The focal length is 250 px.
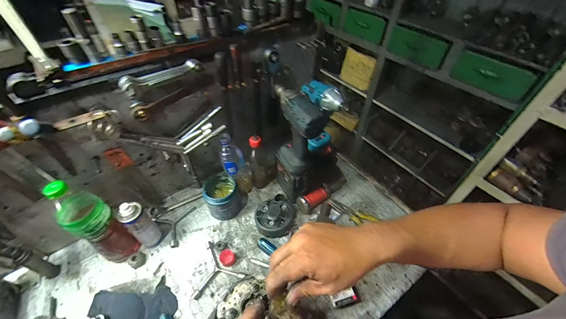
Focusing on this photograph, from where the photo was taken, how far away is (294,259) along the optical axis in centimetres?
30.0

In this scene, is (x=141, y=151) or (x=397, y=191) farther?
(x=397, y=191)

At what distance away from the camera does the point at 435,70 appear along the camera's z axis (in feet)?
3.694

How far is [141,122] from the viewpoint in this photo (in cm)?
54.9

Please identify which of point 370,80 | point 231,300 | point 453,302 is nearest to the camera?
point 231,300

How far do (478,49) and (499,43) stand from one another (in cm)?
6.5

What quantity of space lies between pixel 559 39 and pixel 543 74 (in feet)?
0.509

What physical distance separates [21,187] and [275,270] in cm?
53.0

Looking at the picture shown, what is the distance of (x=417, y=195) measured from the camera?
5.674 ft

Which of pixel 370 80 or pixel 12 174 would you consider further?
pixel 370 80

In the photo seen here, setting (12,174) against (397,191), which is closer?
(12,174)

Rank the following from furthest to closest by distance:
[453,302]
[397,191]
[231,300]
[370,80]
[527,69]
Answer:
[397,191]
[370,80]
[453,302]
[527,69]
[231,300]

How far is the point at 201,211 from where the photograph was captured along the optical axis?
72.4cm

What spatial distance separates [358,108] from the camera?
1775 mm

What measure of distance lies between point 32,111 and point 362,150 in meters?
1.712

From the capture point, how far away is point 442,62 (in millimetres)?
1093

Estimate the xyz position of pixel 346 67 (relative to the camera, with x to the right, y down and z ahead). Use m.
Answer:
(0.417, -0.605, 1.609)

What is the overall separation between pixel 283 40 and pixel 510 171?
92.8 cm

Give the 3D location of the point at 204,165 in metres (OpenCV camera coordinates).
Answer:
(-0.243, 0.018, 0.755)

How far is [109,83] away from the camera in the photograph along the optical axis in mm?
472

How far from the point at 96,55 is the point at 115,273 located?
19.71 inches

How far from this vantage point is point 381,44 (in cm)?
128.0

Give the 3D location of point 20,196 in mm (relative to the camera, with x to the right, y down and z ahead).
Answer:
(-526, 75, 492)
